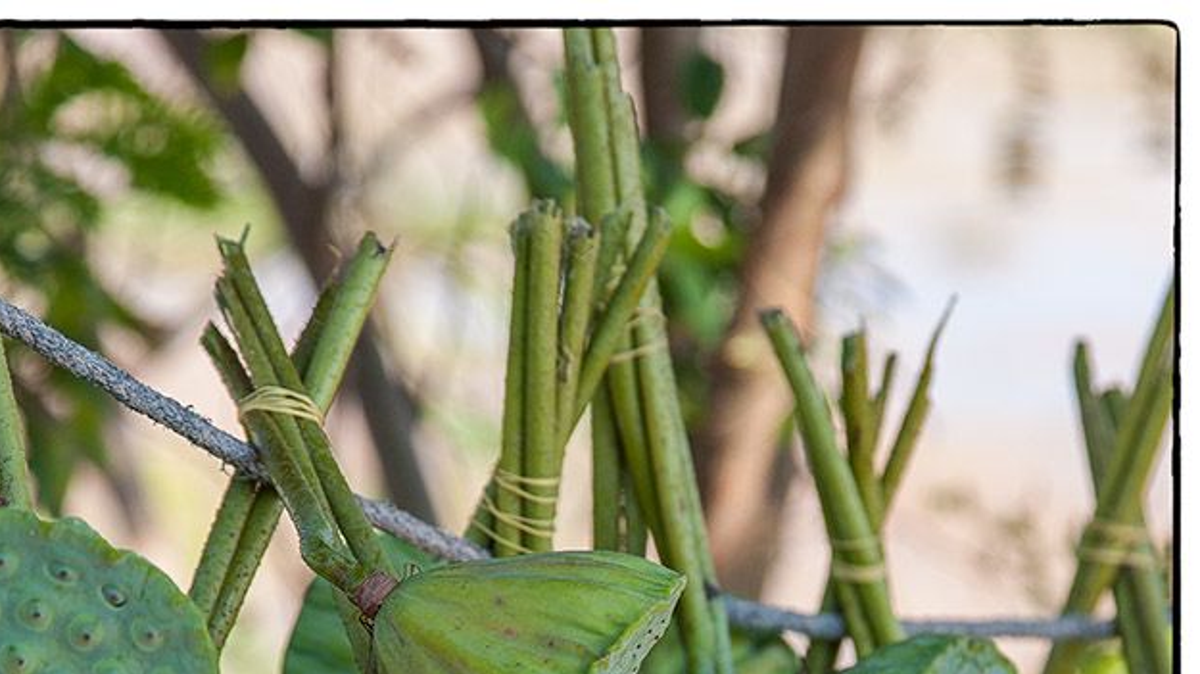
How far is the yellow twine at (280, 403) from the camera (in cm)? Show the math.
Endpoints: (236, 405), (323, 409)
True size ≈ 2.2 cm
Apparent size = √((323 − 236)² + (409 − 405)²) = 87 px
Focal length ≈ 6490 px
Depth = focal length × true size / apparent size = 6490 × 2.2 / 87 = 164.1 cm
